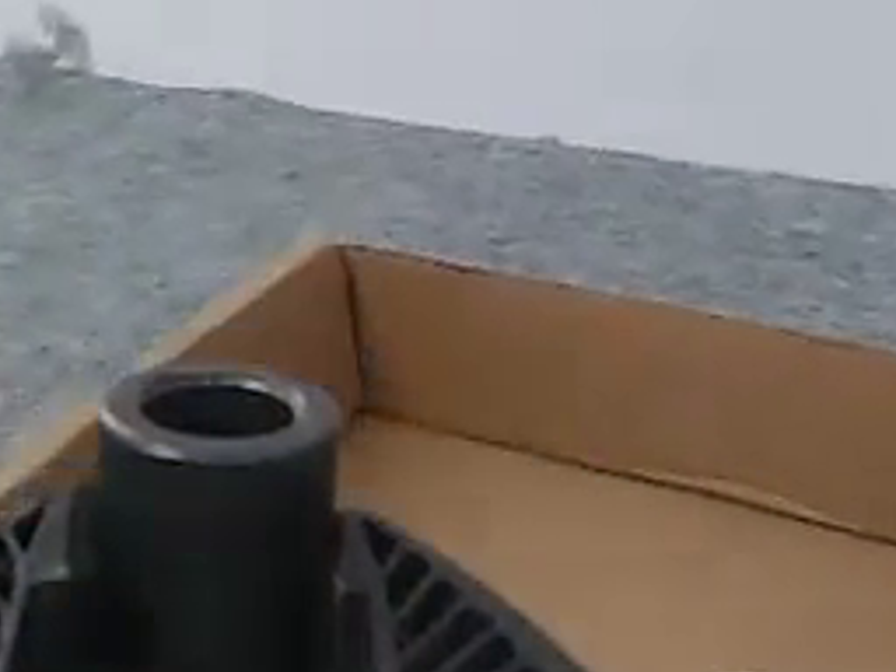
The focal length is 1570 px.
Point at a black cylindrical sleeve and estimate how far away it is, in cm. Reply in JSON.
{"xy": [204, 642], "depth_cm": 10.6}
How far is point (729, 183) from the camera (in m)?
0.422
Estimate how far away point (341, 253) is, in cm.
31.2
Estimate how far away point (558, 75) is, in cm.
45.2
